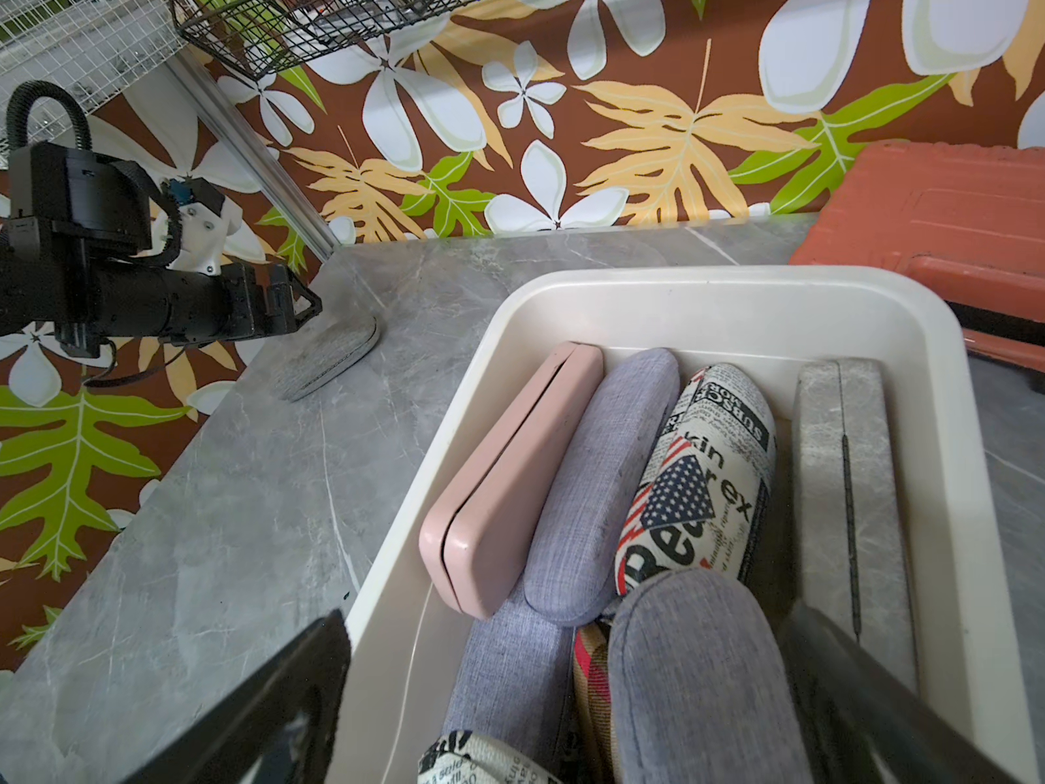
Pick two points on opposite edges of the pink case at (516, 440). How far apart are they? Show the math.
Real size ~ 14.8 cm
Edge pixels: (448, 605), (554, 350)
Size in the image = sqrt((554 - 448)**2 + (605 - 350)**2) = 276 px
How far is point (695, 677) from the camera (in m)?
0.138
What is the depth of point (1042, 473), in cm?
29.0
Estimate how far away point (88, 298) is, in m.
0.324
